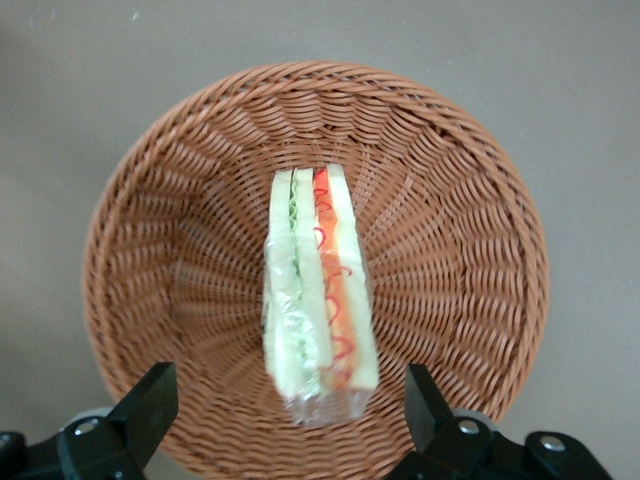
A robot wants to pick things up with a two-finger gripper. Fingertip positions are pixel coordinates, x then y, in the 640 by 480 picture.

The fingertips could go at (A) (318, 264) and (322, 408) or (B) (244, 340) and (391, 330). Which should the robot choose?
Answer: B

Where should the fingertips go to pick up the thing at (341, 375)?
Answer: [[242, 334], [393, 329]]

